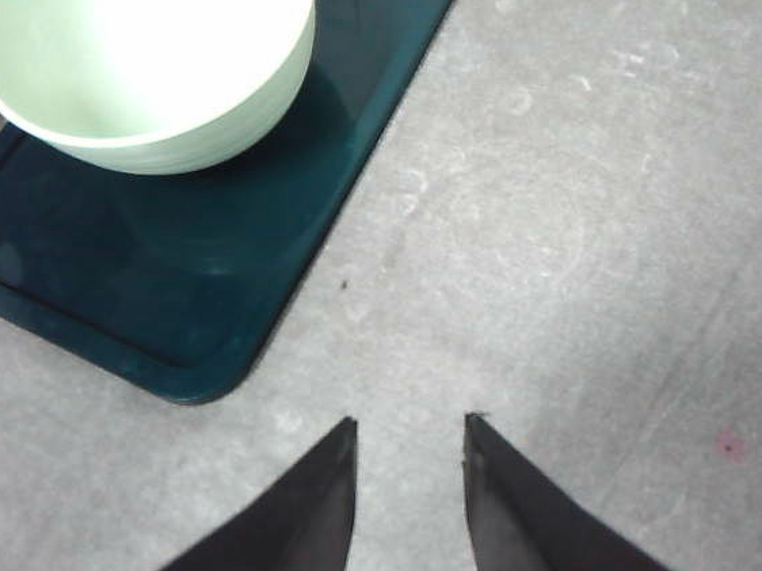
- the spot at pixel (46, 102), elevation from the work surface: 5 cm
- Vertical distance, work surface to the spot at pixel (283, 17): 4 cm
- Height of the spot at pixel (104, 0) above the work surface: 4 cm
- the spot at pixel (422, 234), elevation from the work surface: 0 cm
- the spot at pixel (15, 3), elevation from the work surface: 7 cm
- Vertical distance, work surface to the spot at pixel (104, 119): 3 cm
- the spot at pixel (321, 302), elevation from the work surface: 0 cm
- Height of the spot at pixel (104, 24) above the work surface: 4 cm
